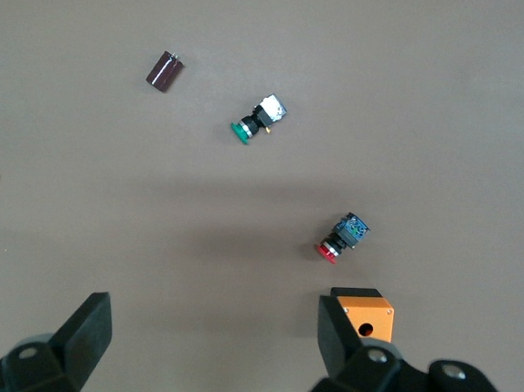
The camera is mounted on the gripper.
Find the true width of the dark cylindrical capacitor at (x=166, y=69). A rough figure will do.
Probably around 3 cm.

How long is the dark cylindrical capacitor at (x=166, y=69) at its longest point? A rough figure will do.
I'd put the dark cylindrical capacitor at (x=166, y=69) at 5 cm.

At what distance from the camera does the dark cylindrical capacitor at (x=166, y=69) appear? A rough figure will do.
Depth: 50 cm.

